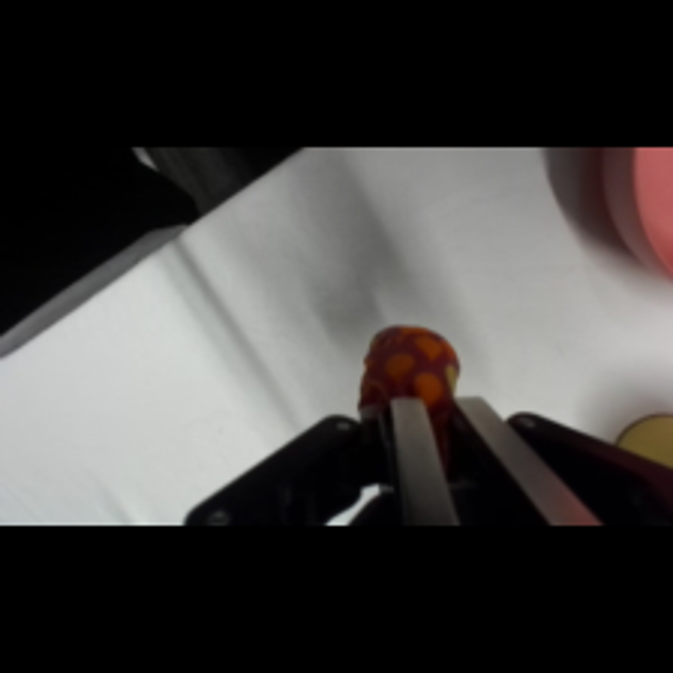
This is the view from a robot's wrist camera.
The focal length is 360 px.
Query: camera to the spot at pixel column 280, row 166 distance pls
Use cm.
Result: 22.5 cm.
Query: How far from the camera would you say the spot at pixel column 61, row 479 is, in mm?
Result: 307 mm.
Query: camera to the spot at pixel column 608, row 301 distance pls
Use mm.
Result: 236 mm.
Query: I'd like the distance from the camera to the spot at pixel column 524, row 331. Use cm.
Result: 24.5 cm.
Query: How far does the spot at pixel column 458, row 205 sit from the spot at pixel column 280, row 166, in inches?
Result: 4.4 in.
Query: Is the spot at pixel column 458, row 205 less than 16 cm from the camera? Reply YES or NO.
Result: NO.
